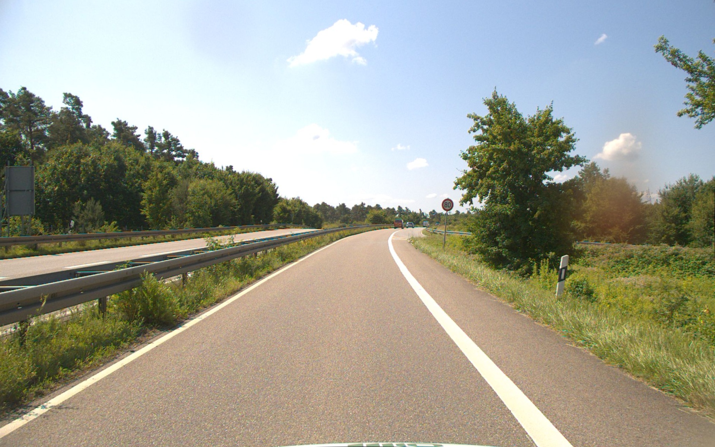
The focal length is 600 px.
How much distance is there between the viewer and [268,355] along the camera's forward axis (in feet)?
22.4

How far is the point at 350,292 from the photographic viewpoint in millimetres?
13017

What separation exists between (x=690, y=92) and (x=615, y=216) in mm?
56835

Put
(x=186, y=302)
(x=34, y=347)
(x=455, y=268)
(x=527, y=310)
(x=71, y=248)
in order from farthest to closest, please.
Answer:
(x=71, y=248)
(x=455, y=268)
(x=527, y=310)
(x=186, y=302)
(x=34, y=347)

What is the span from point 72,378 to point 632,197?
6506 centimetres

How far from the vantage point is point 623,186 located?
2478 inches

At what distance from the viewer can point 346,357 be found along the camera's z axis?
6.72 metres

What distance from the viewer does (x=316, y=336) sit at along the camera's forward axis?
793 cm

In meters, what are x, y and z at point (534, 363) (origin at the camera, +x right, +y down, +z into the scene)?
(1.90, 1.52, 6.68)

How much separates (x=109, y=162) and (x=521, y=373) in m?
66.4

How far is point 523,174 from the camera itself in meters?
20.1

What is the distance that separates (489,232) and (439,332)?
13.9m

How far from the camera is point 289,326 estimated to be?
8.77m

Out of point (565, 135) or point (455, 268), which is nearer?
point (455, 268)

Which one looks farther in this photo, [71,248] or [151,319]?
[71,248]

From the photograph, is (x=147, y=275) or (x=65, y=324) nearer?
(x=65, y=324)

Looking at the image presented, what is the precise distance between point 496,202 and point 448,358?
49.5ft

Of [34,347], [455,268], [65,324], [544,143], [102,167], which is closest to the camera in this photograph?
[34,347]

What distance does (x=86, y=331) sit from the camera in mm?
7174

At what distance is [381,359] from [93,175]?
6534cm

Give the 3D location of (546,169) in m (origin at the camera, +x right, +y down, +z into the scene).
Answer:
(6.23, -1.63, 20.49)

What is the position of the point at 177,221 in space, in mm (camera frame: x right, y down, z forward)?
(-15749, 144, 50951)

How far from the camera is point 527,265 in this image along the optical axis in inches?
781
